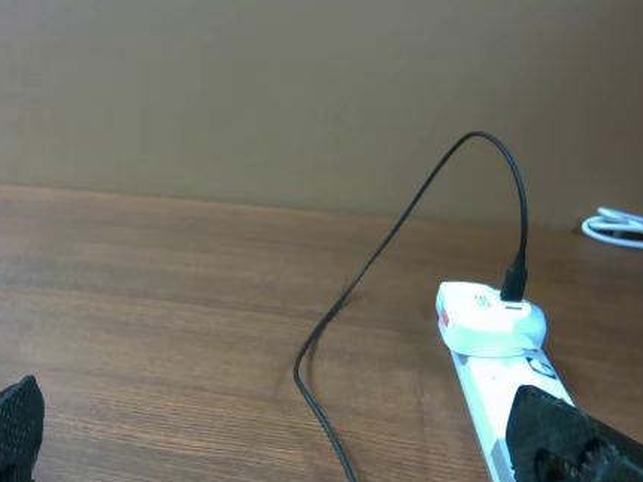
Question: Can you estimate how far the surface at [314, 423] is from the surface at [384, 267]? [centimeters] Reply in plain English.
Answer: The straight-line distance between the surface at [384, 267] and the surface at [314, 423] is 22.3 cm.

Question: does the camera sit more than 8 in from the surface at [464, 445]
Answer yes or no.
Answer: Yes.

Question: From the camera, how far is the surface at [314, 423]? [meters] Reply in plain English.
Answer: The camera sees the surface at [314, 423] at a depth of 0.322 m.

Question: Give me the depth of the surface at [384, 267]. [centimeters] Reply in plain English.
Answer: Seen from the camera, the surface at [384, 267] lies at a depth of 51.3 cm.

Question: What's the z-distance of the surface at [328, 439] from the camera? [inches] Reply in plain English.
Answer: The camera sees the surface at [328, 439] at a depth of 12.3 in.

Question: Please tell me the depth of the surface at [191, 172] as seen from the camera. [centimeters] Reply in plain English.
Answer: The camera sees the surface at [191, 172] at a depth of 61.8 cm.

